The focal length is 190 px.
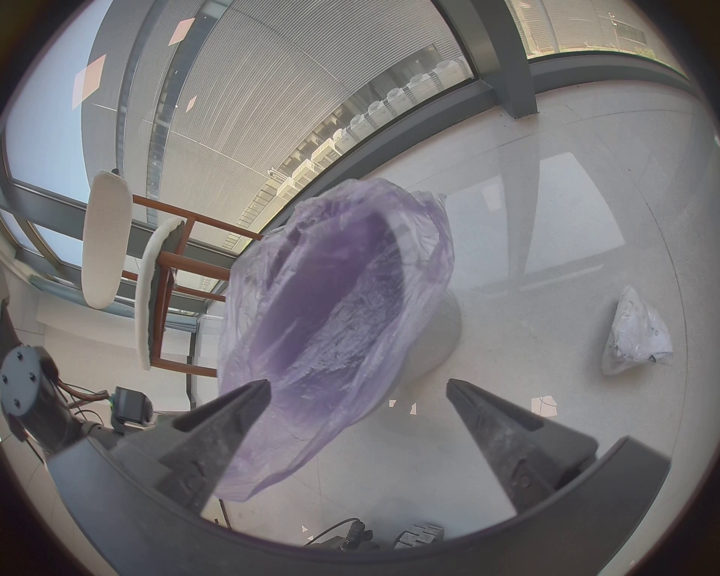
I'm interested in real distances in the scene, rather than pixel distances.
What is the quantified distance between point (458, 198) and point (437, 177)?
8.2 centimetres

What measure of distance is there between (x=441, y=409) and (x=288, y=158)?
78.9 cm

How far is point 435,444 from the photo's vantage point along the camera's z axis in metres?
0.26

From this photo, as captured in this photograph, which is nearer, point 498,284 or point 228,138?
point 498,284

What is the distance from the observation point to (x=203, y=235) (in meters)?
0.86

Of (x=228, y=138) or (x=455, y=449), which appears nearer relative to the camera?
(x=455, y=449)

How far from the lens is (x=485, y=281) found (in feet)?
0.93

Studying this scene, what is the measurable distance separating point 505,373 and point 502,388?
0.074 feet

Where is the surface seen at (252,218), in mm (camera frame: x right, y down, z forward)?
(-499, -333, 810)

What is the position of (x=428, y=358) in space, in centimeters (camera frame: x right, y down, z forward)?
(11.9, 11.9, 31.5)

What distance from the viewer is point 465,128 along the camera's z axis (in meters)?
0.34

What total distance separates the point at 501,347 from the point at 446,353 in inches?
3.51

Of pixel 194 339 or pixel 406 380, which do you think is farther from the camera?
pixel 194 339

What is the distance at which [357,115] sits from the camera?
0.43 meters

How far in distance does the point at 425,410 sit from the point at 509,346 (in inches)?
6.86

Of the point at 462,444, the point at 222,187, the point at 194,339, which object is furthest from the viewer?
the point at 194,339

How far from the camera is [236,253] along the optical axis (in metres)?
1.04

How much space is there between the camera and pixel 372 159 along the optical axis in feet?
1.57

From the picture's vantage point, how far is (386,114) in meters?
0.42

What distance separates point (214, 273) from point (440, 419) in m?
0.51

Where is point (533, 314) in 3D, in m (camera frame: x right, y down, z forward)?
(0.255, 0.037, 0.224)

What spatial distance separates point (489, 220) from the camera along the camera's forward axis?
0.29 meters

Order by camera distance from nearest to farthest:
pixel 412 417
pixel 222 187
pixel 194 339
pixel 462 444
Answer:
pixel 462 444 < pixel 412 417 < pixel 222 187 < pixel 194 339
